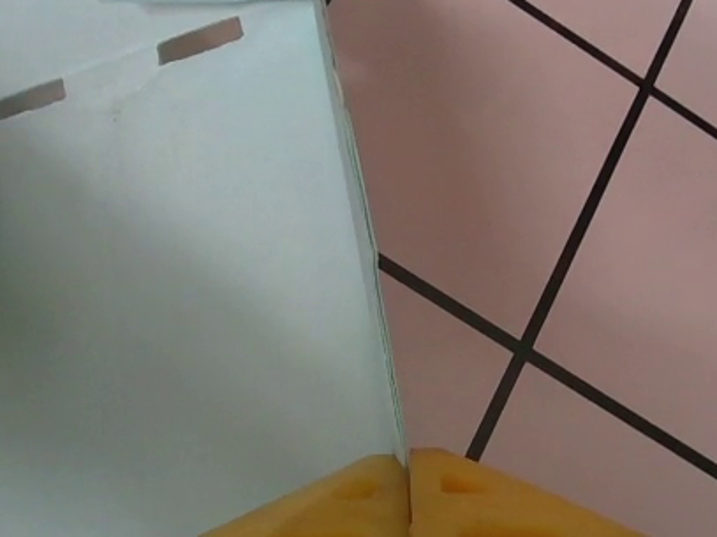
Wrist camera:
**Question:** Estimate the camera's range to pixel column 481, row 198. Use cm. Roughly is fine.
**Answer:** 20 cm

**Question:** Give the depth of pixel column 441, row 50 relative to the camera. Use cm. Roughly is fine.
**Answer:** 21 cm

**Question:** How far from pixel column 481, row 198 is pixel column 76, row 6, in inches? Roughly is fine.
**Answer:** 5 in

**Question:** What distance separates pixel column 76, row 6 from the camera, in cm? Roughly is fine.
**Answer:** 17 cm

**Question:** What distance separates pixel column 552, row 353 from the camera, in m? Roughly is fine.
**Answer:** 0.19 m

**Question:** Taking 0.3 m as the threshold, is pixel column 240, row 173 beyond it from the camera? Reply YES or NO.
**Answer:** NO

